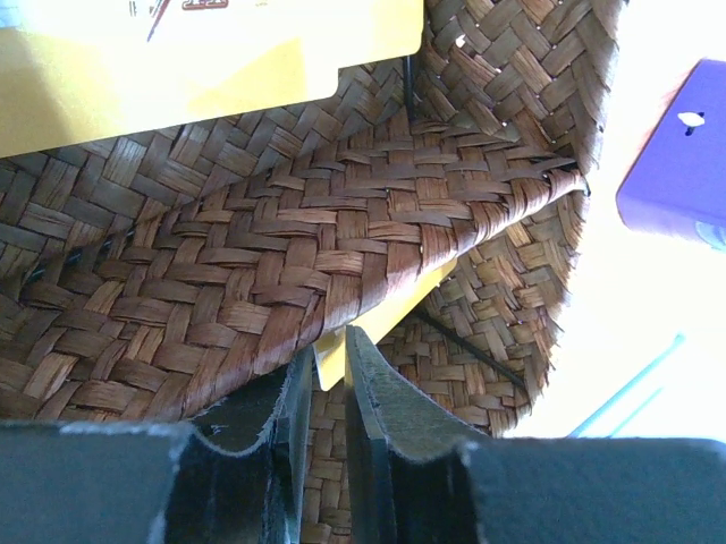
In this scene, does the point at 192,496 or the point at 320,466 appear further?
the point at 320,466

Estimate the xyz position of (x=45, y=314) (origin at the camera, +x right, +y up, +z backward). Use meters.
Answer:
(-0.082, -0.011, -0.120)

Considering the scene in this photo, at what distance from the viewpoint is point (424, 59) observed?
0.578 feet

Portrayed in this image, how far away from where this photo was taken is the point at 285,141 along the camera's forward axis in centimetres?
16.4

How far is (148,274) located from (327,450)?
0.096m

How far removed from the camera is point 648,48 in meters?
0.281

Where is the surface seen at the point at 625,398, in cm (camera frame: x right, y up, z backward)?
(30.2, -14.6, -58.1)

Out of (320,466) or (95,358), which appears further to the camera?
(320,466)

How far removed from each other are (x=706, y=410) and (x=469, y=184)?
2.273 feet

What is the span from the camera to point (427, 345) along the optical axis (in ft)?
0.695

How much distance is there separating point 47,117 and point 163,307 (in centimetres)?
5.0

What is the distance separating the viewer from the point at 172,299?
0.123 meters

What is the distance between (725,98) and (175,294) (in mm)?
346

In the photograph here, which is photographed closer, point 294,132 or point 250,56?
point 250,56

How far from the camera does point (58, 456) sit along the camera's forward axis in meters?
0.030

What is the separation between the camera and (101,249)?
13.8 cm

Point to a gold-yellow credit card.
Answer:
(330, 360)

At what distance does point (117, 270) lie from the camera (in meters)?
0.132
